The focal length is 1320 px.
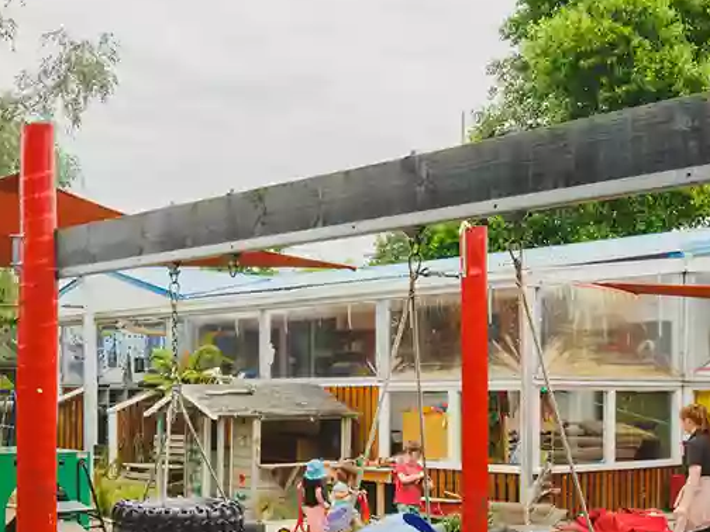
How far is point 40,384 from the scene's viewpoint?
5828 mm

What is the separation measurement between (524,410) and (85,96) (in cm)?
724

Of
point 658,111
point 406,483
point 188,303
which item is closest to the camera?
point 658,111

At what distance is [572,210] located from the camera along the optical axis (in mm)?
22504

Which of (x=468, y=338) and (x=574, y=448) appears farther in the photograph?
(x=574, y=448)

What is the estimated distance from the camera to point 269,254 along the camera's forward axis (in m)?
8.49

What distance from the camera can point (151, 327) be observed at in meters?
16.4

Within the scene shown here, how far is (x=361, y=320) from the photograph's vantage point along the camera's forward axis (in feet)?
43.4

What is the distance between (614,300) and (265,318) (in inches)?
158

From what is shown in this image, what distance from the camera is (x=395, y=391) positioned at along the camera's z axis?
1263 cm

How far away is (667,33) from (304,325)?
28.7 ft

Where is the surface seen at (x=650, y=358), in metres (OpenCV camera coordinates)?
(2.55, 0.81, 12.03)

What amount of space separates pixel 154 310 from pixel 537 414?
583cm

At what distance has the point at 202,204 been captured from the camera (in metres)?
5.17

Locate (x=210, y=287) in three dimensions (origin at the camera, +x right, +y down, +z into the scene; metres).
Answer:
(-1.86, 0.28, 16.97)

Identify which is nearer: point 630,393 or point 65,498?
point 65,498

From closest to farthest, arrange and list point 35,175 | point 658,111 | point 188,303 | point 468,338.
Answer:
point 658,111 < point 35,175 < point 468,338 < point 188,303

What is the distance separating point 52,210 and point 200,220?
3.43 feet

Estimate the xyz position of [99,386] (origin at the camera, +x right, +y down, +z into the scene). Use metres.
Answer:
(-3.32, 1.57, 16.99)

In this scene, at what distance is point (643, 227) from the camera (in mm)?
20672

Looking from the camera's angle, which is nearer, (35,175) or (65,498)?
(35,175)

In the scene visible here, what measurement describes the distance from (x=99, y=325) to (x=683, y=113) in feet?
47.1

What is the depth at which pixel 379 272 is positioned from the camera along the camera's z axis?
13.5 metres
